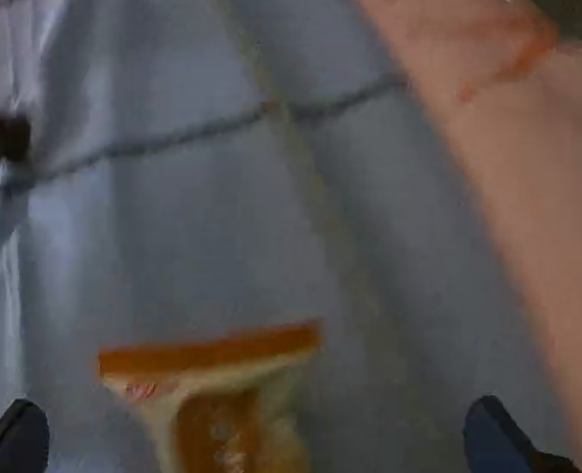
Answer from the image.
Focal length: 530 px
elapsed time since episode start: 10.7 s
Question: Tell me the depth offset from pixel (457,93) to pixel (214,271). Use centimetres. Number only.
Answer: -4.9

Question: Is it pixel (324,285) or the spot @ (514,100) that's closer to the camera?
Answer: pixel (324,285)

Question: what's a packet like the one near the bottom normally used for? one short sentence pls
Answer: It's normally used to hold and seal a small product, likely a snack.

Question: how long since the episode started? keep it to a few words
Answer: 10.7 s

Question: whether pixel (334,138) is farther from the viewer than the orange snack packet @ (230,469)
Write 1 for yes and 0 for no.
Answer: 1

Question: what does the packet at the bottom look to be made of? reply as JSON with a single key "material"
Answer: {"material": "plastic film"}

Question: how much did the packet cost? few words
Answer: can't tell from the photo

